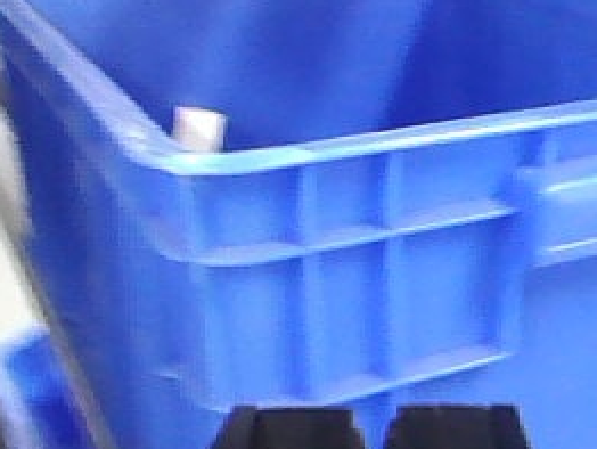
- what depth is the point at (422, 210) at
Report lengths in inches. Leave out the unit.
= 12.8
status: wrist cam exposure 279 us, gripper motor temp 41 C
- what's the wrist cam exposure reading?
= The wrist cam exposure is 279 us.
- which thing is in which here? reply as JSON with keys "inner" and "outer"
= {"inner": "small whitish stub", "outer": "blue plastic bin"}
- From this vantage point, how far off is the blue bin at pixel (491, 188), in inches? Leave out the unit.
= 13.1
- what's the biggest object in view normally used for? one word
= Storage
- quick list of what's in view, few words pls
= blue plastic bin, small whitish stub, black gripper tips
